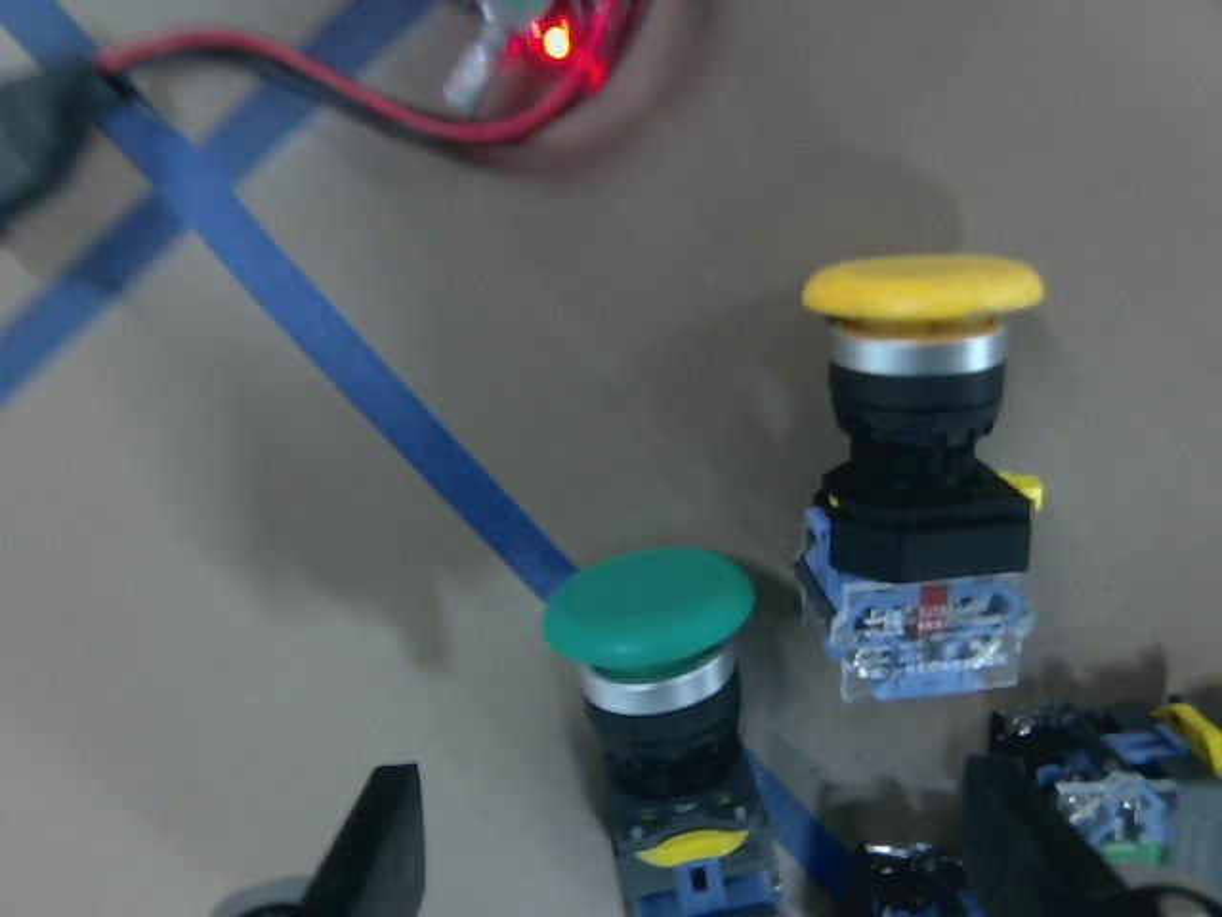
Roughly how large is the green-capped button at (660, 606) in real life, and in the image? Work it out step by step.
Actual size ≈ 3.6 cm
Opposite edges: (547, 635), (749, 585)
Size in pixels = sqrt((749 - 547)^2 + (635 - 585)^2) = 208 px
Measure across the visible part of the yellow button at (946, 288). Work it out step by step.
Actual size ≈ 3.7 cm
Opposite edges: (804, 288), (1043, 288)
Size in pixels = 1043 - 804 = 239 px
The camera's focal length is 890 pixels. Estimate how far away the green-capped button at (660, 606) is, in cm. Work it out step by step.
Depth = focal length * actual size / size in pixels = 890 * 3.6 / 208 = 15.4 cm
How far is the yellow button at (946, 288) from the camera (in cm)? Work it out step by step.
Depth = focal length * actual size / size in pixels = 890 * 3.7 / 239 = 13.8 cm
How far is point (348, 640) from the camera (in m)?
0.177
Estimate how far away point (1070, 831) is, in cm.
11.8
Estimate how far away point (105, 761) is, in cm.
18.0
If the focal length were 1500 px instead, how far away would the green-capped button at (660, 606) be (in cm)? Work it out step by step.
Depth = focal length * actual size / size in pixels = 1500 * 3.6 / 208 = 26.0 cm
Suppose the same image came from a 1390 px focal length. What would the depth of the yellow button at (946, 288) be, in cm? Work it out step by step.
Depth = focal length * actual size / size in pixels = 1390 * 3.7 / 239 = 21.5 cm
